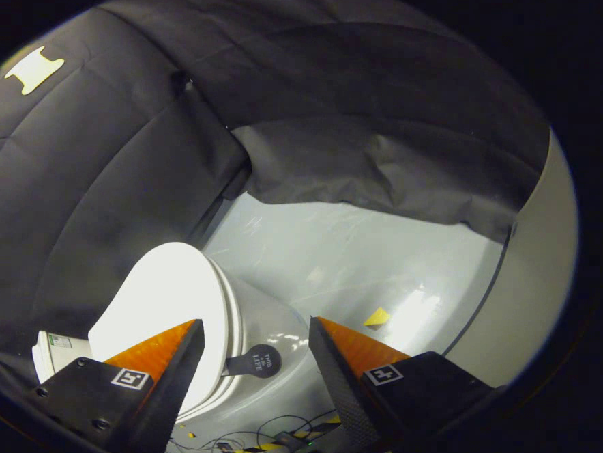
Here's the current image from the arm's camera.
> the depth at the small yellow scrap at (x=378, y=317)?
Roughly 43.4 cm
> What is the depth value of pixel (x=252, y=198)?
Roughly 85.3 cm
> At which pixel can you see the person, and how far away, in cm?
No person in this image
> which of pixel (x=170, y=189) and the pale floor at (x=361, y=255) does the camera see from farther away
Pixel (x=170, y=189)
